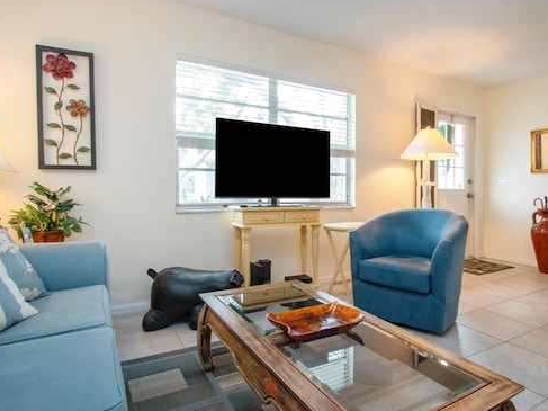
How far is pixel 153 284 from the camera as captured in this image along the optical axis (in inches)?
93.8

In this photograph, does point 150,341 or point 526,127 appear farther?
point 526,127

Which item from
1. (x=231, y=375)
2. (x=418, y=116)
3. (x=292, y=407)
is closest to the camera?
(x=292, y=407)

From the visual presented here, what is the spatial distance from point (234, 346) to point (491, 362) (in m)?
1.51

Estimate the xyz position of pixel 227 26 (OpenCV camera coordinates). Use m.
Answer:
(-0.40, -1.57, 2.90)

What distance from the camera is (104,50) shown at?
246 centimetres

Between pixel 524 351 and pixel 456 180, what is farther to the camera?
pixel 456 180

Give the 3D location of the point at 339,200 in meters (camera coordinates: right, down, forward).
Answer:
(0.72, -0.05, 3.59)

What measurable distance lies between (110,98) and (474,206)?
479 cm

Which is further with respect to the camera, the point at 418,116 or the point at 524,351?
the point at 418,116

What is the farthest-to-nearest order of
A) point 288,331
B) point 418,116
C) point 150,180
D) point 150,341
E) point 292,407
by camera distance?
1. point 418,116
2. point 150,180
3. point 150,341
4. point 288,331
5. point 292,407

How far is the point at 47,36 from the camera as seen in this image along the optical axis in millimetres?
2291

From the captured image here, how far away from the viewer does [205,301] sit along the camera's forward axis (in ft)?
5.32

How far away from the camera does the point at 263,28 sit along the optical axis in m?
3.06

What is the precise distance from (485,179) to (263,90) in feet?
12.0

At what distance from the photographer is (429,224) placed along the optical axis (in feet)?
8.46

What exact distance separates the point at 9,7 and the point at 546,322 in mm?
4346

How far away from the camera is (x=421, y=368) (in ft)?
3.48

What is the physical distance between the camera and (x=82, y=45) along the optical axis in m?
2.39

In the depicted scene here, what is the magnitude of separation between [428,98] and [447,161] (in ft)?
3.09

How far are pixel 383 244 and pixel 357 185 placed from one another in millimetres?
1094

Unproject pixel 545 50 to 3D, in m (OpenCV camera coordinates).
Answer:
(2.87, -1.64, 3.47)

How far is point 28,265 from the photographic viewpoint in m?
1.58
